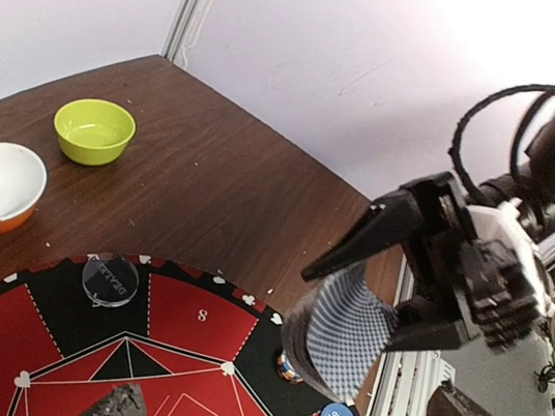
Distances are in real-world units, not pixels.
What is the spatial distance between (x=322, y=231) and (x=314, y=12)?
447 mm

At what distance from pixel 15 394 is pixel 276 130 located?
0.712m

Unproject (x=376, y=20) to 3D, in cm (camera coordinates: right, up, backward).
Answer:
(19.0, 37.0, -59.8)

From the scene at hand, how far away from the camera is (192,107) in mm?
650

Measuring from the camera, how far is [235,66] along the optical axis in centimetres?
76.6

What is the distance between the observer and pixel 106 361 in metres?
0.274

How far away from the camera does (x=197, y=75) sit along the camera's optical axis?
81.3cm

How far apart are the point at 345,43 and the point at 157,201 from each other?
0.482 m

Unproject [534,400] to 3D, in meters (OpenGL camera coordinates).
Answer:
(0.546, -0.399, -0.516)

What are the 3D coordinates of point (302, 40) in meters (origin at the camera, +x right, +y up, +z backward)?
(0.052, 0.353, -0.678)

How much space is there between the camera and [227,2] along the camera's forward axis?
2.293 ft

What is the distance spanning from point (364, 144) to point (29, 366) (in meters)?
0.695

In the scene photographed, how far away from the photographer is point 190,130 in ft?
1.929

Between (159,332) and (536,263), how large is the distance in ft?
1.064

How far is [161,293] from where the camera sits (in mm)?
354

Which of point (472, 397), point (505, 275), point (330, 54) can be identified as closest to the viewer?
point (505, 275)

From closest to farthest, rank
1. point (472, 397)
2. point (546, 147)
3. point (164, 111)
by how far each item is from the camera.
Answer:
point (546, 147) < point (472, 397) < point (164, 111)

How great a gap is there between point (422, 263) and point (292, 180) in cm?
43.0

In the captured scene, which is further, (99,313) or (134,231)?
(134,231)

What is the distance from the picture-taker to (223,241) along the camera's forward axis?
17.76 inches

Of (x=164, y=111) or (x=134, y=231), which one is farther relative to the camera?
(x=164, y=111)

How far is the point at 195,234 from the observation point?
0.438 m

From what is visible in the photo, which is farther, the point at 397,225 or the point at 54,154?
the point at 54,154
